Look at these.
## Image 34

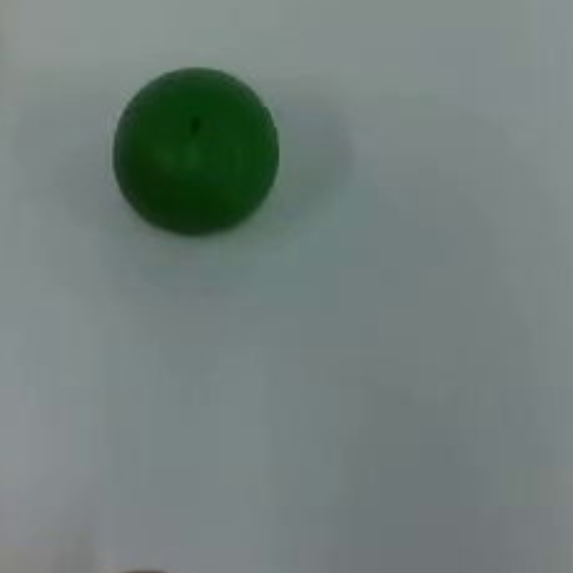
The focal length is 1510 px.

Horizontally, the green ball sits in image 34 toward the left.
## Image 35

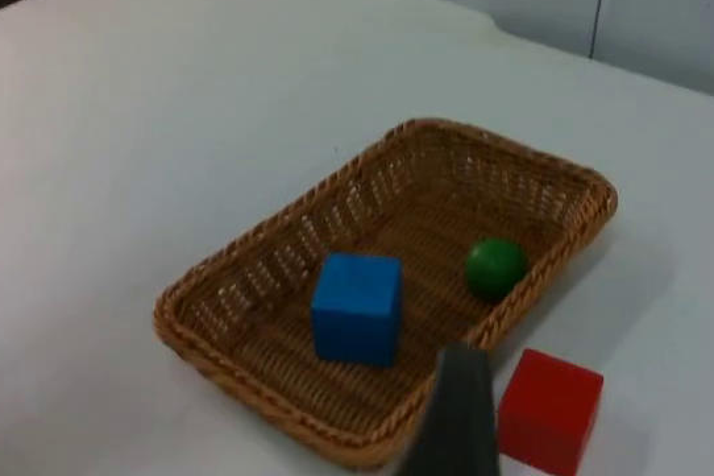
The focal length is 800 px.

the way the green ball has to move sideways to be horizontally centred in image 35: left.
